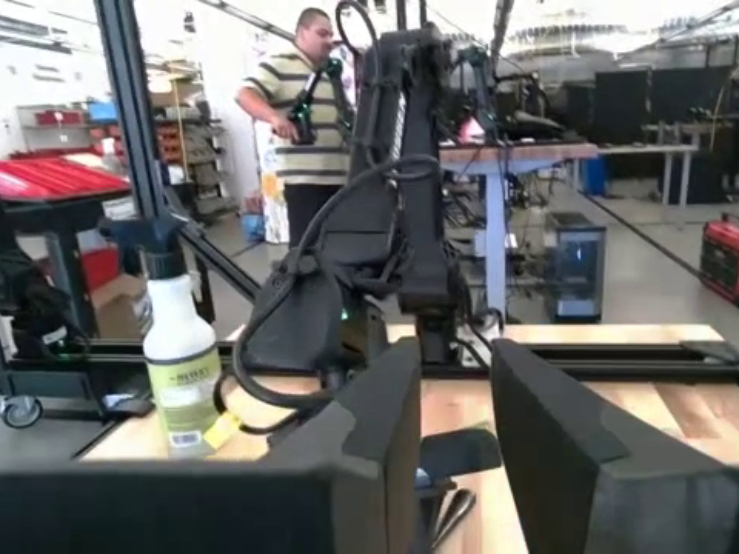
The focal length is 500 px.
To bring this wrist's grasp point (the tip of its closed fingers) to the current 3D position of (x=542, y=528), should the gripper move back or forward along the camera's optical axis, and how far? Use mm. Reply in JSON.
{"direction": "back", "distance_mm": 32}

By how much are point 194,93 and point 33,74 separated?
4.152ft

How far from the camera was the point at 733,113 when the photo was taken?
14.483 feet

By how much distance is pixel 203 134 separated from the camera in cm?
505.5

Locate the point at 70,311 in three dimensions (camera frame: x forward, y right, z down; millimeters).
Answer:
(821, -465, 54)

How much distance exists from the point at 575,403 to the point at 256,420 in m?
0.552

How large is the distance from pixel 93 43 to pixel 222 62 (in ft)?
3.462

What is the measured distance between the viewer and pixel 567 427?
66mm

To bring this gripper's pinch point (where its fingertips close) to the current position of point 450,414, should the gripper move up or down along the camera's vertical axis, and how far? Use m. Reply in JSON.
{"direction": "down", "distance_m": 0.137}

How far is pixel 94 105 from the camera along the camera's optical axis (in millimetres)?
4521

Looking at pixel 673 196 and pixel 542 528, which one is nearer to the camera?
pixel 542 528

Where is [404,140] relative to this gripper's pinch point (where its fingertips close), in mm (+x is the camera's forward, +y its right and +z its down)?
(352, 13, -143)

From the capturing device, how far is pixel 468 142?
204.6cm

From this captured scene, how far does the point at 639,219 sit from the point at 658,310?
2274 millimetres

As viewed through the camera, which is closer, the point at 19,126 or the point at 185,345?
the point at 185,345

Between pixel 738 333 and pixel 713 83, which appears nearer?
pixel 738 333

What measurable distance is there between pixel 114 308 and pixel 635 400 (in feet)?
6.297

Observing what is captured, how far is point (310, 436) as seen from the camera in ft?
0.216

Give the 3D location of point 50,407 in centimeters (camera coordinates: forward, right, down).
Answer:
(195.6, -117.8, 48.3)

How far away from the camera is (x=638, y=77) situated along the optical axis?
4.616 m

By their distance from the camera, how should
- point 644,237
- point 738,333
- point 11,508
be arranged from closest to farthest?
point 11,508, point 738,333, point 644,237

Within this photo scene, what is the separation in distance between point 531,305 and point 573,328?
6.912 ft

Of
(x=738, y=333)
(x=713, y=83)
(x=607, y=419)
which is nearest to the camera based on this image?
(x=607, y=419)

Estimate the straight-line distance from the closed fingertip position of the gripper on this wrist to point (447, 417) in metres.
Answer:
0.471

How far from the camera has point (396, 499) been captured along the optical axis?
0.065 metres

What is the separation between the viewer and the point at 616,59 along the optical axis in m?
4.641

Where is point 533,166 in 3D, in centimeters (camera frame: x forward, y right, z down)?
(195.3, 65.9, -44.1)
